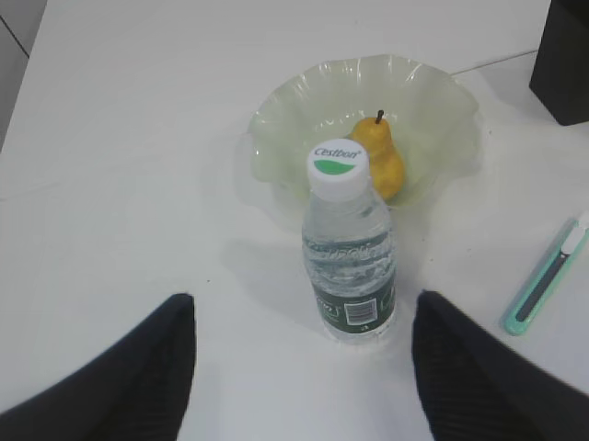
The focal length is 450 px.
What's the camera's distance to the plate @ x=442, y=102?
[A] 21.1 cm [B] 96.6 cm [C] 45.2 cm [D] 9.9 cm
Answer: [C]
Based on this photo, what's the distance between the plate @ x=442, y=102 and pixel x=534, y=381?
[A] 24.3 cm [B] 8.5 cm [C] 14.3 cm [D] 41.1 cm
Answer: [D]
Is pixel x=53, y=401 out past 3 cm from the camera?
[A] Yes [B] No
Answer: [A]
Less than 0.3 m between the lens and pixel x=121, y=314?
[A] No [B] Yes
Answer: [A]
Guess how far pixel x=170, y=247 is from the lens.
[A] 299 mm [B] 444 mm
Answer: [B]
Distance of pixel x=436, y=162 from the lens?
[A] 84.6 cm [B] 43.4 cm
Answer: [B]
